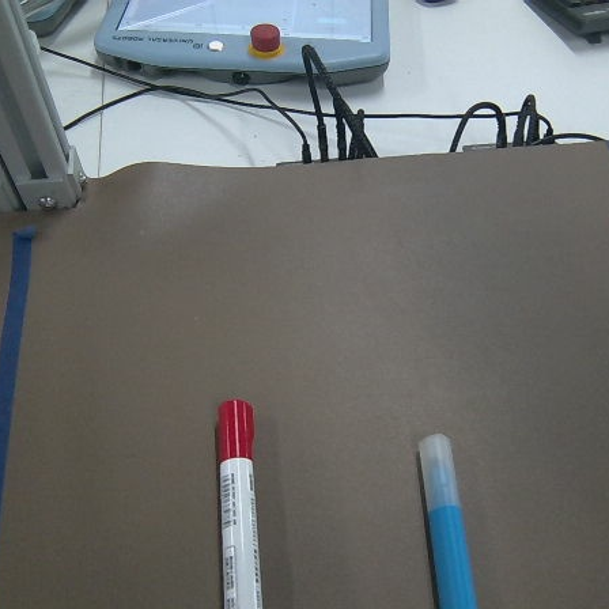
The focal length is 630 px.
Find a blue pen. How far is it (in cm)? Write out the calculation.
Location: (458, 608)
Edges: (432, 546), (466, 542)
Apparent span = √((466 - 432)² + (546 - 542)²) = 34 px
Real span ≈ 1.5 cm
Depth = focal length · real span / apparent span = 630 · 1.5 / 34 = 27.8 cm
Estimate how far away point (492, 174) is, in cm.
44.0
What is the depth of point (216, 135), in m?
0.606
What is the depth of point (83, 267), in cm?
36.5
